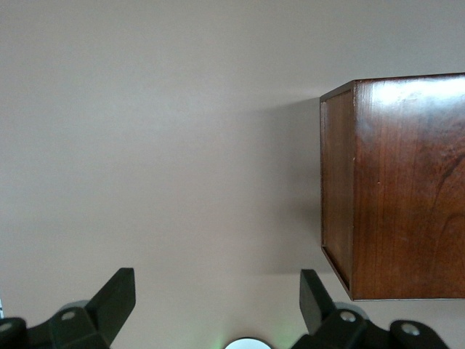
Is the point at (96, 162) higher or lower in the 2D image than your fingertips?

Higher

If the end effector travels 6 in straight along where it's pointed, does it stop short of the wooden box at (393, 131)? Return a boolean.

True

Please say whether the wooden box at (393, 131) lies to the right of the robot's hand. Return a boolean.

True

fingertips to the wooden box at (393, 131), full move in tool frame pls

Right by 9.5 in; up by 4.3 in; forward by 9.9 in

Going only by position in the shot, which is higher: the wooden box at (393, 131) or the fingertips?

The wooden box at (393, 131)

